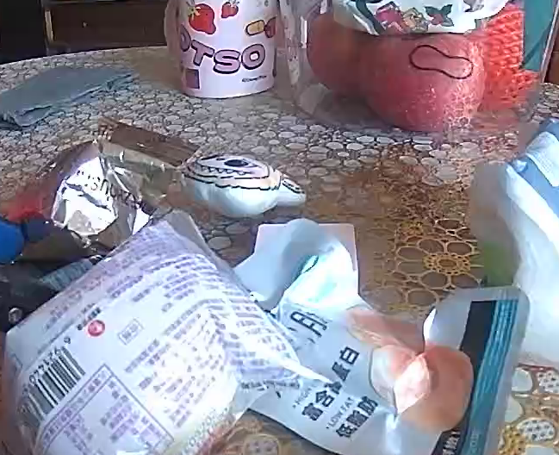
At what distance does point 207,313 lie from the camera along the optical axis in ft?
0.539

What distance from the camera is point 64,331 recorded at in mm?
161

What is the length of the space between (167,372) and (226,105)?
0.354 m

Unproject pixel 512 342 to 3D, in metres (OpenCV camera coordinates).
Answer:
(0.068, 0.033, 0.178)

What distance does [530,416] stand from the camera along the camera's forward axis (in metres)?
0.185

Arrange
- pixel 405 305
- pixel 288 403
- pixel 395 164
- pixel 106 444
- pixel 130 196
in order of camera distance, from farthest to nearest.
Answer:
pixel 395 164
pixel 130 196
pixel 405 305
pixel 288 403
pixel 106 444

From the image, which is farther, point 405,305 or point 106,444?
point 405,305

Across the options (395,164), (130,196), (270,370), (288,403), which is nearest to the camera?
(270,370)

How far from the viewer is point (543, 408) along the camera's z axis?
0.616ft

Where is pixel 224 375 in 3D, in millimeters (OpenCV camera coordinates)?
(-15, 38, 165)

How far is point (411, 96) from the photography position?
396mm

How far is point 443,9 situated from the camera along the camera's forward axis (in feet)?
1.235

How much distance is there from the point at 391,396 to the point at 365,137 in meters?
0.252

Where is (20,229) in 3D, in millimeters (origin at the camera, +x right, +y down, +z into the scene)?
(-109, -3, 256)

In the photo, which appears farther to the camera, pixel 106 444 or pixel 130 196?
pixel 130 196

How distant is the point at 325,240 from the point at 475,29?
0.781ft

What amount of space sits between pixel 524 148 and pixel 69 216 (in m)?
0.175

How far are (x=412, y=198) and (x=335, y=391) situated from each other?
16.1cm

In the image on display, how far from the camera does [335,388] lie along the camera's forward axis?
190 mm

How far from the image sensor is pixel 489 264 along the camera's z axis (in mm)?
212

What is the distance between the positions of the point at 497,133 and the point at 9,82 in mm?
501

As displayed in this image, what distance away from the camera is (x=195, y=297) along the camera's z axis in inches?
6.53
